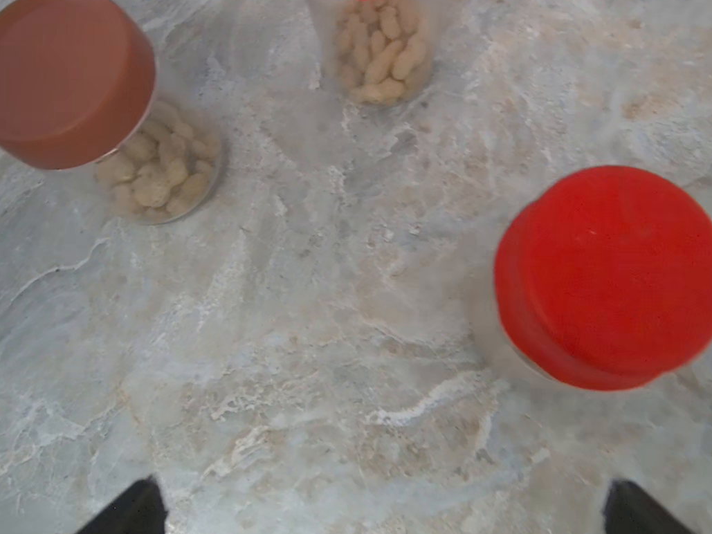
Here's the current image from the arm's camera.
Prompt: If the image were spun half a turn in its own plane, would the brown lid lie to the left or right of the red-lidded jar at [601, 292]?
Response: right

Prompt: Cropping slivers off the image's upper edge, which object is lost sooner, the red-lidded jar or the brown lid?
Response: the brown lid

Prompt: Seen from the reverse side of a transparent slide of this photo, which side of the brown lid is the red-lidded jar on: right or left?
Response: left

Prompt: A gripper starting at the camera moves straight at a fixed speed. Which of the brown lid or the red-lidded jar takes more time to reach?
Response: the brown lid

